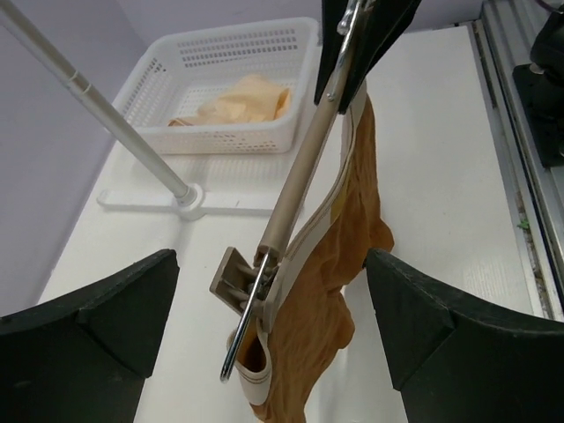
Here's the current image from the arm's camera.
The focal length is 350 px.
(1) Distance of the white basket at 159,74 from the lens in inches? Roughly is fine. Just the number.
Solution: 28
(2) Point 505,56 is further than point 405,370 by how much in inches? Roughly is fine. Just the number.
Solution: 19
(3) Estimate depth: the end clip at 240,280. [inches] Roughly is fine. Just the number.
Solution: 6
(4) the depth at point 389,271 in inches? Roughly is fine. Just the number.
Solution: 5
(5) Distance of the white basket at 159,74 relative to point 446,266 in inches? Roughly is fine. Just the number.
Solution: 25
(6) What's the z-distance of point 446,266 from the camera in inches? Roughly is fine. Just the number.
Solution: 17
